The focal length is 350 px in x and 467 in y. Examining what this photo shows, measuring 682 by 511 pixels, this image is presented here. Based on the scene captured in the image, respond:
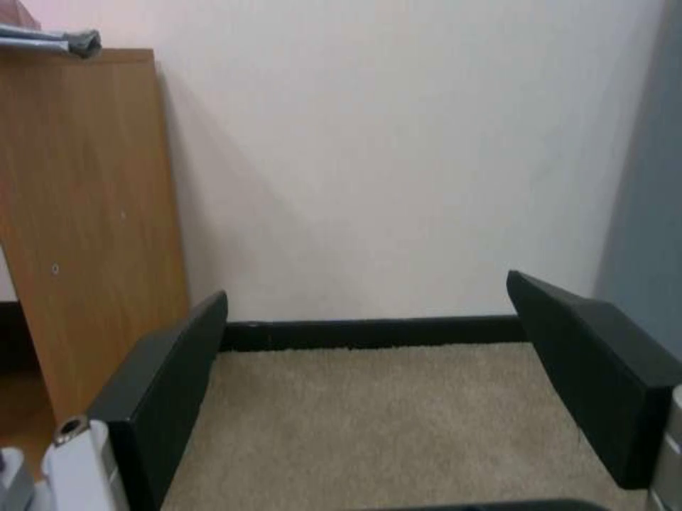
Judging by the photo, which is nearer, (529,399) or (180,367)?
(180,367)

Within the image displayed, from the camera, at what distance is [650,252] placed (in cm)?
58.5

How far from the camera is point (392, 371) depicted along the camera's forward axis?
700mm

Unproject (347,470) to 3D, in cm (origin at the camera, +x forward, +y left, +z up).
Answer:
(54.4, -1.0, -25.5)

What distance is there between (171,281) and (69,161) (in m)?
0.272

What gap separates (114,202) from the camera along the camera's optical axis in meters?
0.449

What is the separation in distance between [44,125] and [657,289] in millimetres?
862

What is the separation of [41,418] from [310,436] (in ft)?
1.316

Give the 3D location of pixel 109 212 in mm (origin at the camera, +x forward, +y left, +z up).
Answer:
(439, 294, 41)

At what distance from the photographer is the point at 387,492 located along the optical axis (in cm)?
51.6

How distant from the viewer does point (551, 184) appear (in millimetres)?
653

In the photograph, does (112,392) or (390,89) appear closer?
(112,392)

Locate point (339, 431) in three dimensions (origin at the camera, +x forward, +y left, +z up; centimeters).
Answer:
(59.9, 0.1, -22.8)

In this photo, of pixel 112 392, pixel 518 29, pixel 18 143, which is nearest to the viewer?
pixel 112 392

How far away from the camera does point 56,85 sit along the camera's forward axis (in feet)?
1.156

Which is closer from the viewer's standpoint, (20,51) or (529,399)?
(20,51)

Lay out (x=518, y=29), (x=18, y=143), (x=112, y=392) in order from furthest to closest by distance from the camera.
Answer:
1. (x=518, y=29)
2. (x=18, y=143)
3. (x=112, y=392)

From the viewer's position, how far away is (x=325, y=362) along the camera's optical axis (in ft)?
2.363

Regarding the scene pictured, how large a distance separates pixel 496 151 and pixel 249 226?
47.0 centimetres

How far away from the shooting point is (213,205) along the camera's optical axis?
2.121 ft

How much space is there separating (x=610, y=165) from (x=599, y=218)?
0.262 feet

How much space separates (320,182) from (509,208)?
14.36 inches

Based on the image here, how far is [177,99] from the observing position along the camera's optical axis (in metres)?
0.585
